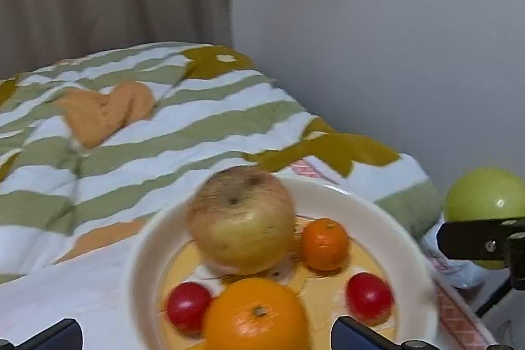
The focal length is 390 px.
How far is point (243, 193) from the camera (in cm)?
24.1
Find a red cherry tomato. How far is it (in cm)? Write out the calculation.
Position in the image: (187, 307)
Opposite edges: (178, 329), (195, 282)
Size in pixels = sqrt((195 - 178)**2 + (329 - 282)**2) = 50 px
Real size ~ 3.0 cm
Depth = focal length * real size / size in pixels = 390 * 3.0 / 50 = 23.4 cm
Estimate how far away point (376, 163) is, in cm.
49.6
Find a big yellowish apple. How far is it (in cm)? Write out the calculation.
Position in the image: (241, 220)
Opposite edges: (191, 238), (294, 204)
Size in pixels = sqrt((294 - 191)**2 + (238 - 204)**2) = 108 px
Real size ~ 6.8 cm
Depth = focal length * real size / size in pixels = 390 * 6.8 / 108 = 24.6 cm
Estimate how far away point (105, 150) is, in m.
0.723
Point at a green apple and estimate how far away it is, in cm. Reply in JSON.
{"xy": [488, 203], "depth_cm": 15.4}
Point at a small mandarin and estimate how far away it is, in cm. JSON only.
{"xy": [324, 243], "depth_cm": 25.6}
